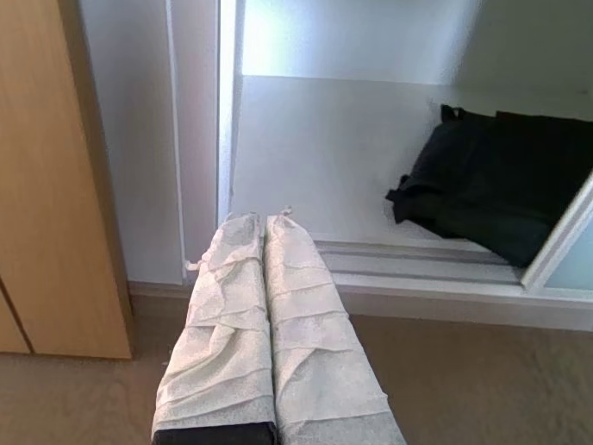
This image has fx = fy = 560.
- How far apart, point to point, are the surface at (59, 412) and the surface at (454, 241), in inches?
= 27.4
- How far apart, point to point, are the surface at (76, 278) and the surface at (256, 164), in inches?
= 18.7
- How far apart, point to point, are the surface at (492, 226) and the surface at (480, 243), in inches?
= 1.3
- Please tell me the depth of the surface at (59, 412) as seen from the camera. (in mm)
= 765
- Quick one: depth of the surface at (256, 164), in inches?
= 42.1
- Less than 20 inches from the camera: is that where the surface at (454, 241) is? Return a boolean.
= false
